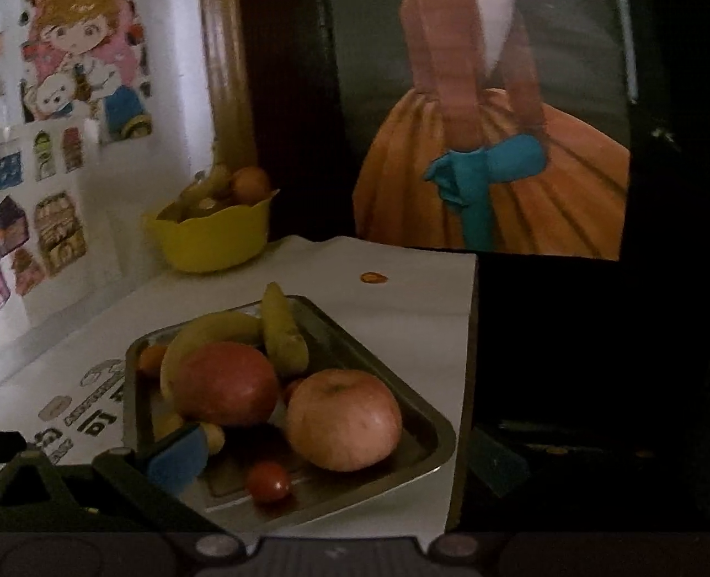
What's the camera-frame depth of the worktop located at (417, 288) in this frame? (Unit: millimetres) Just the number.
493
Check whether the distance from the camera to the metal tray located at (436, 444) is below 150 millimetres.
No.
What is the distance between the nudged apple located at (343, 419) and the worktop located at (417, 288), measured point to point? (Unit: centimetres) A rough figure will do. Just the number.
30
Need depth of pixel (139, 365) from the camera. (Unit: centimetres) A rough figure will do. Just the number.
34
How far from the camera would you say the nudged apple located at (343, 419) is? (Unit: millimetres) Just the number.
213
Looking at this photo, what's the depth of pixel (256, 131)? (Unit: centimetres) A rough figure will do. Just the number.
68
